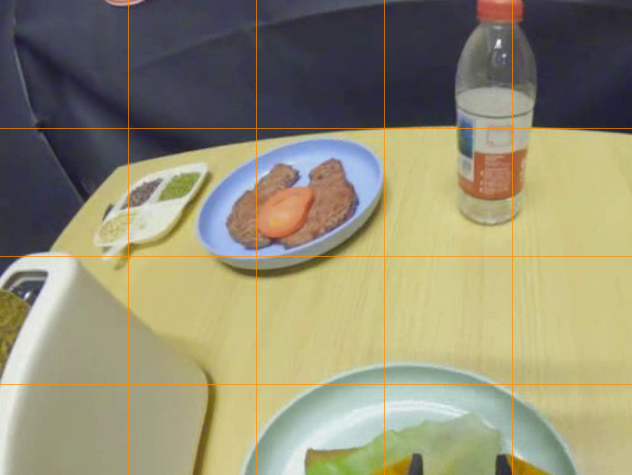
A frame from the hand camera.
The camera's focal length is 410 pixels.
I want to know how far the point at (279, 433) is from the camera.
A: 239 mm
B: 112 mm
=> A
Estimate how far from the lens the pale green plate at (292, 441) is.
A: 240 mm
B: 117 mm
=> A
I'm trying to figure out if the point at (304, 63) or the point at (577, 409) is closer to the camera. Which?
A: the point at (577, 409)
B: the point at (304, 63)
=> A
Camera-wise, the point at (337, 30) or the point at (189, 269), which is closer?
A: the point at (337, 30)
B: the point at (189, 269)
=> B
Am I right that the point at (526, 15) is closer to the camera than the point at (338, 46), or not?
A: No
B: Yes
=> B
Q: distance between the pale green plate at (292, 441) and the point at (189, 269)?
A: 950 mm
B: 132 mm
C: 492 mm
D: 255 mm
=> D
